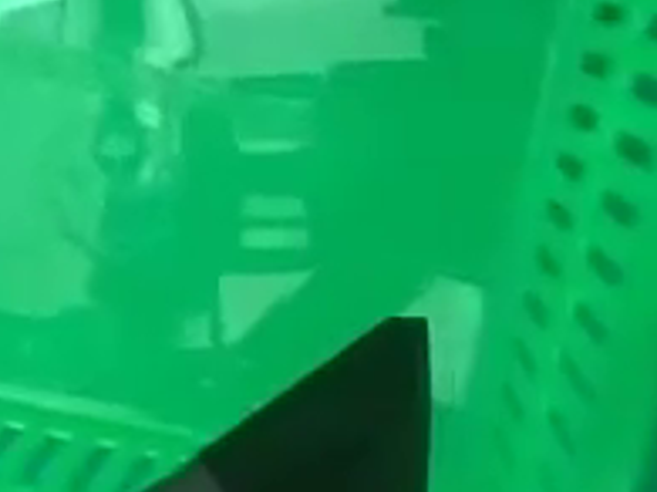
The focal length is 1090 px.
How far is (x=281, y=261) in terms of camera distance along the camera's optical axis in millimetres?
172

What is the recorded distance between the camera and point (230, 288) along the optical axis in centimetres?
17.3

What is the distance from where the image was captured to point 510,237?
168 millimetres

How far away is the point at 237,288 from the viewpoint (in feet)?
0.567

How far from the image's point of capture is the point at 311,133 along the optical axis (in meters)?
0.167

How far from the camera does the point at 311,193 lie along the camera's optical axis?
0.555 ft

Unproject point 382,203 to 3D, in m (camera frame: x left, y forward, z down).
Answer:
(-0.009, 0.169, -0.007)

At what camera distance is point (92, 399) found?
0.589 ft

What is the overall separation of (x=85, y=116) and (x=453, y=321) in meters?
0.064

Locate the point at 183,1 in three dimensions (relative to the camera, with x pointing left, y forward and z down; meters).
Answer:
(0.020, 0.163, -0.036)

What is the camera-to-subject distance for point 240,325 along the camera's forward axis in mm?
174

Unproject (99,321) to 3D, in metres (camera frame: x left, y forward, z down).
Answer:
(0.034, 0.176, 0.011)

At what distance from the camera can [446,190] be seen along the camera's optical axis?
0.552 feet
